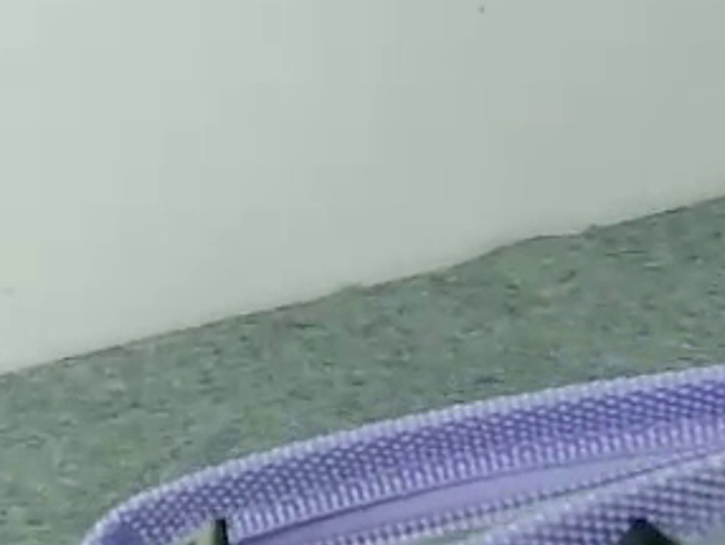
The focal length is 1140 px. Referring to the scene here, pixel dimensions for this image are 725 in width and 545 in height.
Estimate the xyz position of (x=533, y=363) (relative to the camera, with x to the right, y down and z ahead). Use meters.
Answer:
(0.077, 0.041, 0.515)

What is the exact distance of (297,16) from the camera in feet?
1.640

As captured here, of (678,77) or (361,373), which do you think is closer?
(361,373)

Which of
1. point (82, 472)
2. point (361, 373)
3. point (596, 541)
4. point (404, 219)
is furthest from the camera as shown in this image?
point (404, 219)

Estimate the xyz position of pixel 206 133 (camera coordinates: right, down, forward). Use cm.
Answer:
(-6.9, -6.1, 50.8)

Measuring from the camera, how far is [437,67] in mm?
541

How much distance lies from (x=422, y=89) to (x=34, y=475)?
0.813 feet

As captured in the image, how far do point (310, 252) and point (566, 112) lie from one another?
0.147 m

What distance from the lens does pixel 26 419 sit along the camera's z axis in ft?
1.599

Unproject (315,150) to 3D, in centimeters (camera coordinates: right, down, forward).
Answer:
(-2.2, -5.6, 53.5)

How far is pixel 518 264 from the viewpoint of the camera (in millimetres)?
587

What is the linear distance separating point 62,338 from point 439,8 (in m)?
0.228

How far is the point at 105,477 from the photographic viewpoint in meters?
0.455

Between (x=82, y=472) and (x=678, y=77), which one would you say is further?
(x=678, y=77)

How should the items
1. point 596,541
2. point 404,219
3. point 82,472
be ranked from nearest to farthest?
point 596,541 → point 82,472 → point 404,219

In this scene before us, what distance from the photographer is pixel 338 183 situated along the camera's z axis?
0.549 metres

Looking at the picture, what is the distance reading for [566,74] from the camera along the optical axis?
57.3 centimetres

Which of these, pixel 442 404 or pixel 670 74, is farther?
pixel 670 74

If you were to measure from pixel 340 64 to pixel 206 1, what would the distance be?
0.070m

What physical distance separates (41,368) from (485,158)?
238 mm

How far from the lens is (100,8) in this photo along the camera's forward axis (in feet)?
1.515

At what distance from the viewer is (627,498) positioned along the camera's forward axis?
134 millimetres

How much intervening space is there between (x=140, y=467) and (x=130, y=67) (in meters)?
0.165
